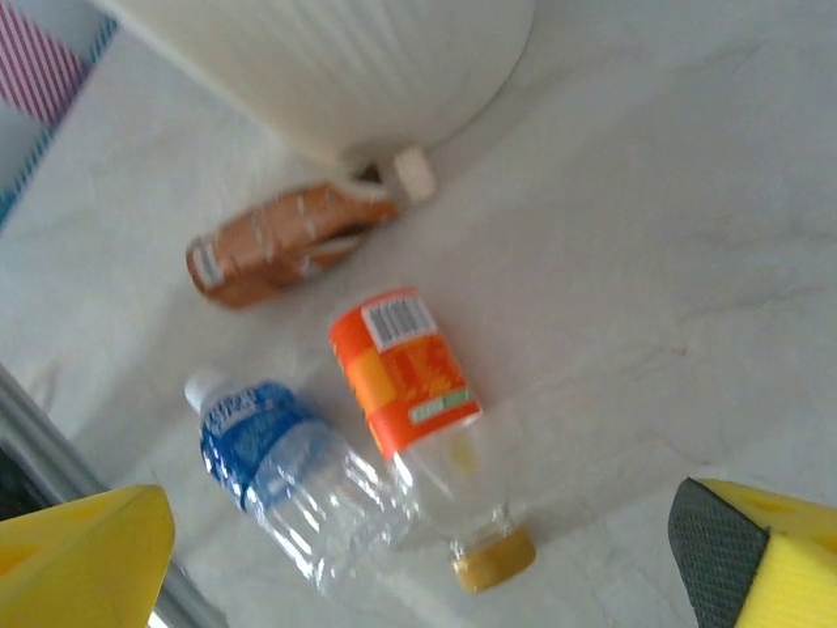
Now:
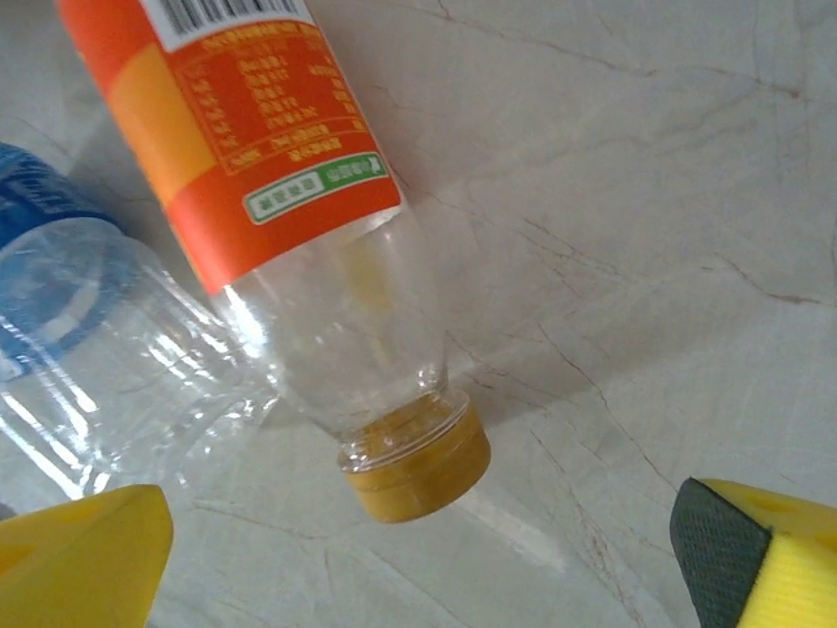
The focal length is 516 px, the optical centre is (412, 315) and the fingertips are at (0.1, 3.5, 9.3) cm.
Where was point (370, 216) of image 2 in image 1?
[465, 418]
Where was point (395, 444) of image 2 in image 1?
[481, 541]
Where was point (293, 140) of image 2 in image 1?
[431, 384]
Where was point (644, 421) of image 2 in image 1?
[633, 542]
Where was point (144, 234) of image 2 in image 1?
[335, 424]
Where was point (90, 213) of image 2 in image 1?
[313, 415]
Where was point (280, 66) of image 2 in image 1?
[425, 353]
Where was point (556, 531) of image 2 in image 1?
[587, 622]
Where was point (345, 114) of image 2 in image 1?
[453, 371]
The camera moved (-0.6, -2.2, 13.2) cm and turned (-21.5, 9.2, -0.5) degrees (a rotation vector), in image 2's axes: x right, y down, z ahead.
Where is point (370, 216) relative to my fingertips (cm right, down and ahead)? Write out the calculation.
In image 1: (465, 418)
Lens distortion: small, but there's too little parallax to triangulate reliably
Depth: about 12.1 cm
Right of the camera = (x - centre x) * depth / focal length = (370 - 412) * 12.1 / 516 = -1.0 cm
Down from the camera = (y - centre y) * depth / focal length = (216 - 315) * 12.1 / 516 = -2.3 cm
From the fingertips = (right, down, depth) - fingertips = (-1.0, -2.3, 12.1) - (0.1, 3.5, 9.3) = (-1.1, -5.8, 2.8) cm
Between the fingers? no
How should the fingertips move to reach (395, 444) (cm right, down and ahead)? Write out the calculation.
In image 1: (481, 541)
Lens distortion: small
With the camera's turn undone = (481, 541) rotated by (21.5, -9.2, 0.5) degrees = (394, 333)
Disparity in y = 333 - 444 = -111 px
Pixels from centre = 333 - 315 = 18 px
Depth = (focal length * move down - pixels from centre * move ahead) / disparity = (516 * (-2.2) - 18 * 13.2) / (-111) = (-1135.2 - 237.6) / (-111) = -1372.8 / (-111) = 12.4 cm
Right of the camera = (x - centre x) * depth / focal length = (395 - 412) * 12.4 / 516 = -0.4 cm
Down from the camera = (y - centre y) * depth / focal length = (444 - 315) * 12.4 / 516 = 3.1 cm
From the fingertips = (right, down, depth) - fingertips = (-0.4, 3.1, 12.4) - (0.1, 3.5, 9.3) = (-0.5, -0.4, 3.1) cm
Between the fingers? no
